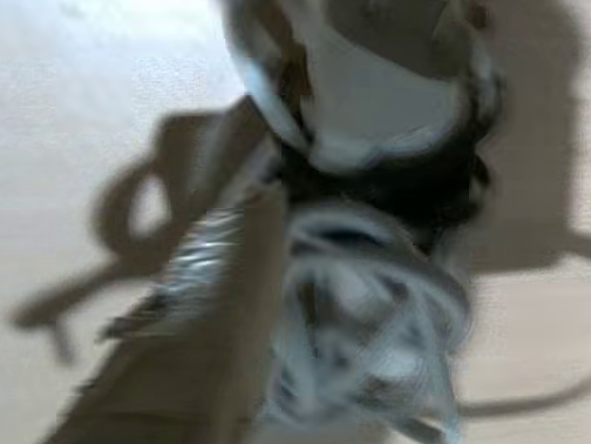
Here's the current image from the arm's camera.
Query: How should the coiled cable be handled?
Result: Lift it gently by the whole bundle so the loops don't snag or tangle.
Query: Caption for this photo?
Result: A blurry close-up of a pale coiled cable beside a brown strip and a white and black object on a light surface.
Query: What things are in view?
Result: A pale coiled cable, a brown strip with a shiny silvery patch, a white and black object, and a light surface
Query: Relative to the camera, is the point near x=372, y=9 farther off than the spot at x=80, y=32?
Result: no
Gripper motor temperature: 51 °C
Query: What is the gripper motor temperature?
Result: 51 °C
